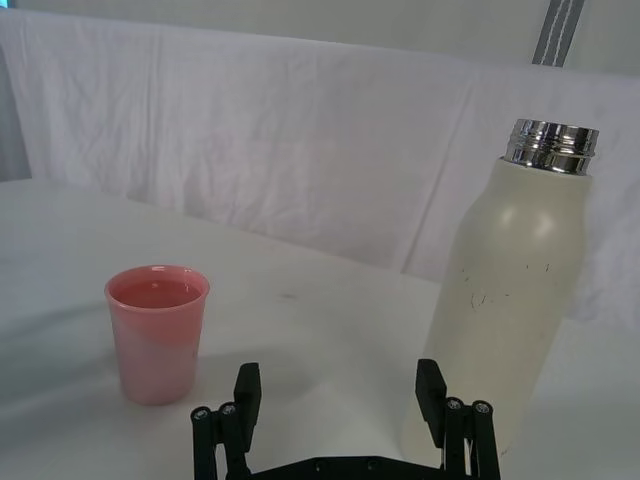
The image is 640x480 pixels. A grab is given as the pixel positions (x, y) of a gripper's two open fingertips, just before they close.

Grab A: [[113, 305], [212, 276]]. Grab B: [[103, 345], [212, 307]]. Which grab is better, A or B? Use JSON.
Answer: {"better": "B", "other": "slips"}

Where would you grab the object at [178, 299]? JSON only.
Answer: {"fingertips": [[89, 326], [222, 316]]}

